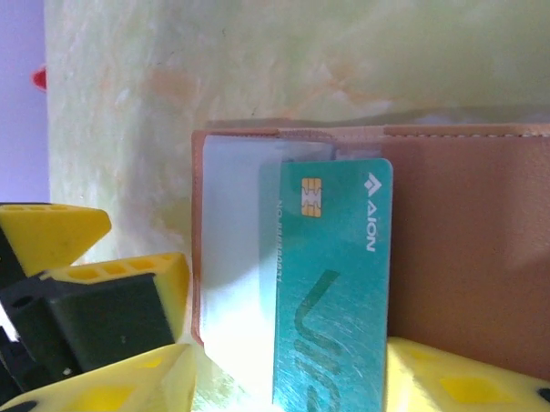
Say how far the tool tip is from the opened card holder located at 477,236. 5.6cm in a straight line.
